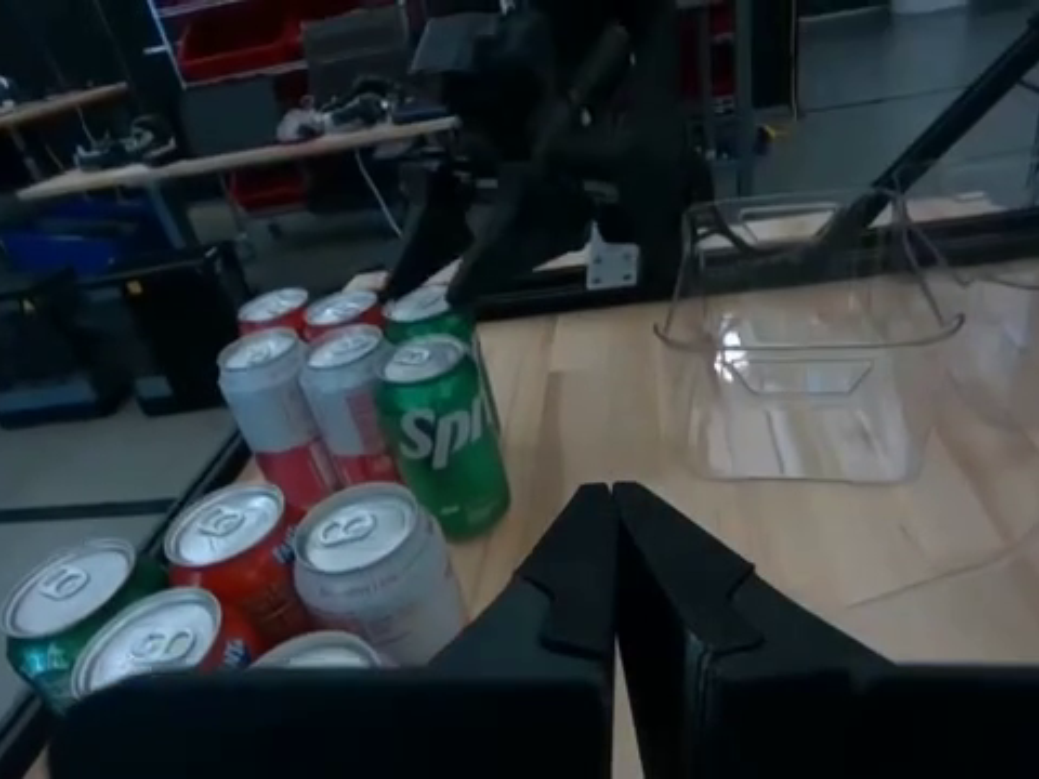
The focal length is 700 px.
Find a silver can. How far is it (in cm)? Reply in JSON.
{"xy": [375, 574], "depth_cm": 27.9}
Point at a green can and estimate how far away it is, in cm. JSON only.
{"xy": [433, 399], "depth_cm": 40.5}
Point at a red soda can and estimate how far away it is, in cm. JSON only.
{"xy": [347, 358], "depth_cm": 44.0}
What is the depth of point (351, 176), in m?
2.972
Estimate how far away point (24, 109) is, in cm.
319.5
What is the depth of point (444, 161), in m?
0.400
